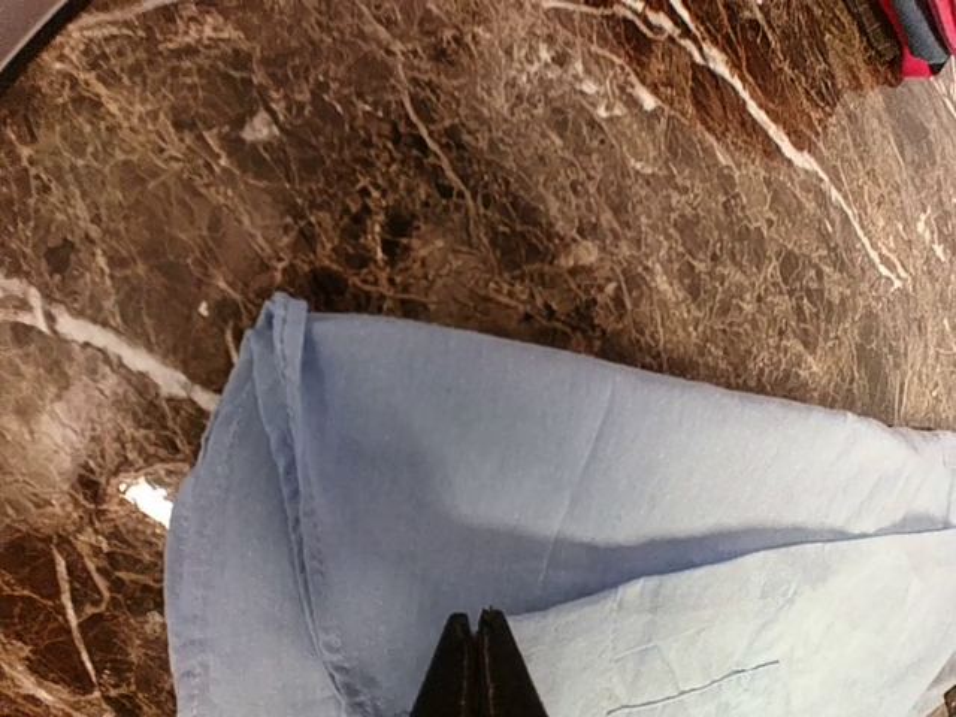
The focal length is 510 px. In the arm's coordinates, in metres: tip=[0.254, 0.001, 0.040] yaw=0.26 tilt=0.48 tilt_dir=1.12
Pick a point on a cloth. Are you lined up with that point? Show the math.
Cloth: pixel (692, 548)
Where the gripper would land: (449, 588)
Error right in the picture ~ 0.074 m
Error up in the picture ~ -0.005 m, ignoring height (the point only appears above the landing spot because of the viewpoint)
Picture right, in the arm's axes = (cos(yaw), sin(yaw)) = (cos(0.26), sin(0.26)) = (0.966, 0.257)
Picture up, in the arm's axes = (-sin(yaw), cos(yaw)) = (-0.257, 0.966)
Move = error right * picture right + error up * picture up = 0.074 * (0.966, 0.257) + (-0.005) * (-0.257, 0.966) = (0.073, 0.014) m
Target = tip + move = (0.254, 0.001) + (0.073, 0.014) = (0.327, 0.015) m
Distance to move = sqrt(0.073**2 + 0.014**2) = 0.074 m
Lined up (within 0.02 m)? 0.074 >= 0.02, so no
